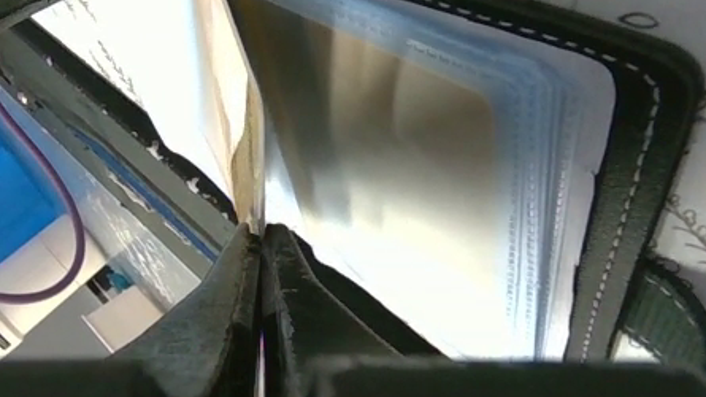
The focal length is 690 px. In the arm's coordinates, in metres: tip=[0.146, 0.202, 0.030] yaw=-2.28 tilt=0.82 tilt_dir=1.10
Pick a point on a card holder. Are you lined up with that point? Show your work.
Card holder: at (654, 70)
Going straight down, the gripper lands at: (326, 177)
Gap right in the picture ≈ 0.040 m
Gap up in the picture ≈ 0.074 m
Picture right, in the arm's axes = (cos(yaw), sin(yaw)) = (cos(-2.28), sin(-2.28)) = (-0.651, -0.759)
Picture up, in the arm's axes = (-sin(yaw), cos(yaw)) = (0.759, -0.651)
Move = gap right × picture right + gap up × picture up = 0.040 × (-0.651, -0.759) + 0.074 × (0.759, -0.651) = (0.030, -0.079) m
New position = tip + move = (0.146, 0.202) + (0.030, -0.079) = (0.176, 0.123) m
Length of the move = √(0.030² + (-0.079)²) = 0.085 m
Lined up (within 0.02 m)? 0.085 ≥ 0.02, so no
